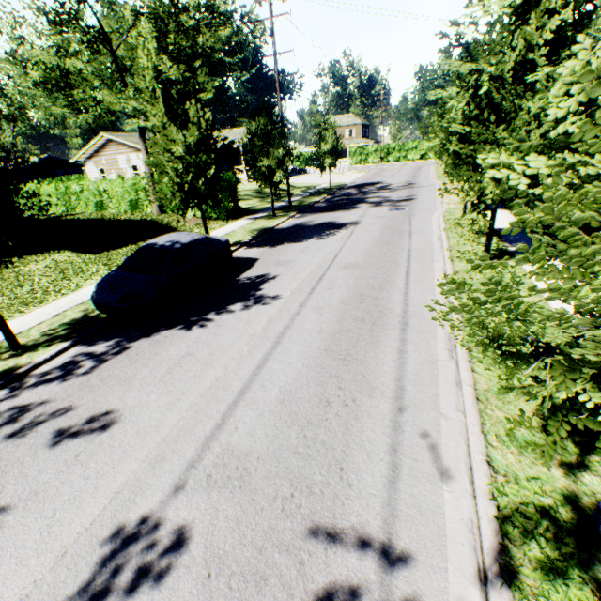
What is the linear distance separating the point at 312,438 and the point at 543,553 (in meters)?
2.75

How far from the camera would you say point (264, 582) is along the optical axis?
10.0 ft

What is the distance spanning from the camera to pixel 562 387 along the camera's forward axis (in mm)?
2098

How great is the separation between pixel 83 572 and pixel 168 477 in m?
1.16

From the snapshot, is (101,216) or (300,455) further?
(101,216)

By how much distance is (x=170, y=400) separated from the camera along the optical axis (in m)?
5.50

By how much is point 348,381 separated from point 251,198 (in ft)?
82.8

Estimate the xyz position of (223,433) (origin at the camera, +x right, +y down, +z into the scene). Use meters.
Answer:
(-1.22, 2.10, 4.74)

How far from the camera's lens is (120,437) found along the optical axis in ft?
15.9

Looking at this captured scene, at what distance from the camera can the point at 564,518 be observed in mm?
3221

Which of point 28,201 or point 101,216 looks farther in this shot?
point 101,216

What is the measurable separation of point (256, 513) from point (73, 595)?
1938mm

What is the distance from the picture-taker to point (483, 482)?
363 centimetres

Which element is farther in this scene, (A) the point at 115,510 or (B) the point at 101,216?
(B) the point at 101,216

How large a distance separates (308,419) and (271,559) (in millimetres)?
1888

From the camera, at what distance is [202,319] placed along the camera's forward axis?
26.8 feet

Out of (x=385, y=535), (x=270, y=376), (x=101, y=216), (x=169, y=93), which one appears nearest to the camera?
(x=385, y=535)

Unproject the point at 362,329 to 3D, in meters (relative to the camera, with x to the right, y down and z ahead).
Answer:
(1.45, 0.67, 7.07)

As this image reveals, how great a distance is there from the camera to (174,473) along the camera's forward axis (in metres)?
4.20

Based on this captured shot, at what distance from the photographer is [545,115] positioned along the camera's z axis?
7.63ft

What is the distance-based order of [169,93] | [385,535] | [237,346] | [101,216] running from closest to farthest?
[385,535]
[237,346]
[169,93]
[101,216]

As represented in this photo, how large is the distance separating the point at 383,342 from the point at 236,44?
20.3m

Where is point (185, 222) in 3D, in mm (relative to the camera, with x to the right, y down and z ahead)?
(-4878, -3325, 12742)
